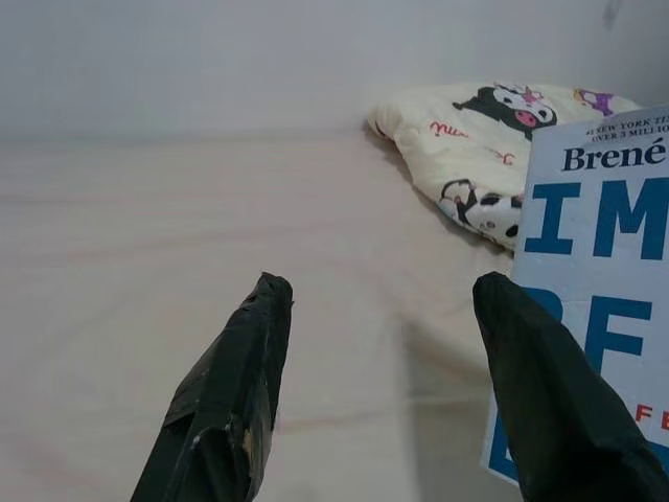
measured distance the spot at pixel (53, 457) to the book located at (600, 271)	0.362 m.
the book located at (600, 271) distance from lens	0.203 m.
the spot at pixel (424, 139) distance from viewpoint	0.685 m.
